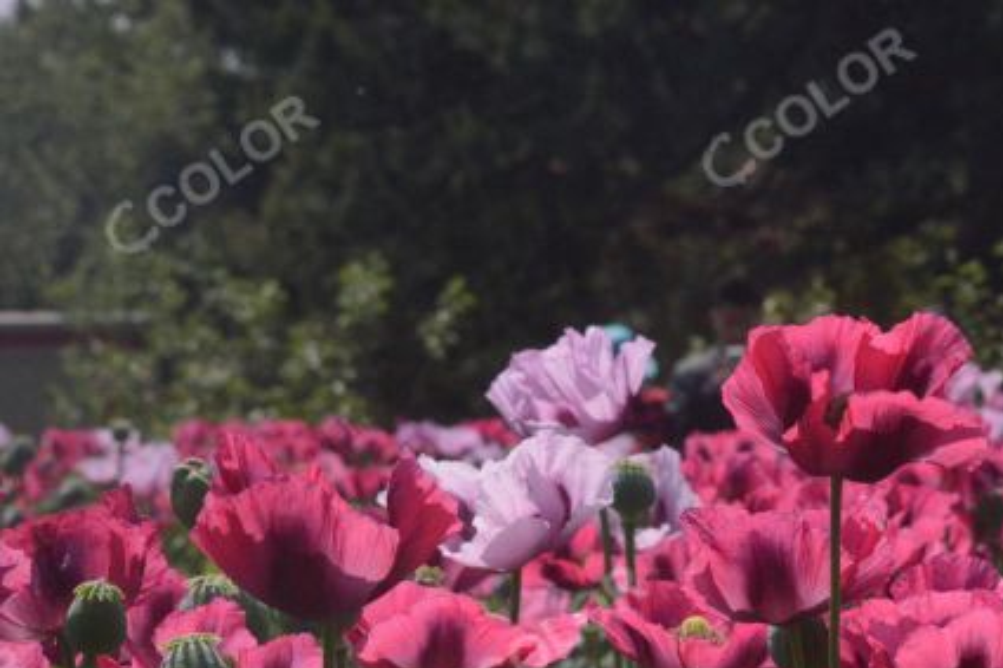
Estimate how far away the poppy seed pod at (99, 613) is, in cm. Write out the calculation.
Edge pixels: (95, 579), (95, 658)
Real size: about 3.0 cm
Apparent size = 658 - 579 = 79 px
Focal length: about 8110 px
Distance = focal length * real size / apparent size = 8110 * 3.0 / 79 = 308.0 cm
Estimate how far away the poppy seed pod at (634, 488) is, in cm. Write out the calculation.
Edge pixels: (633, 457), (633, 528)
Real size: about 3.1 cm
Apparent size = 528 - 457 = 71 px
Distance = focal length * real size / apparent size = 8110 * 3.1 / 71 = 354.1 cm
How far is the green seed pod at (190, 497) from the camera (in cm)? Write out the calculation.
Edge pixels: (205, 460), (176, 521)
Real size: about 2.9 cm
Apparent size = sqrt((205 - 176)^2 + (521 - 460)^2) = 68 px
Distance = focal length * real size / apparent size = 8110 * 2.9 / 68 = 345.9 cm
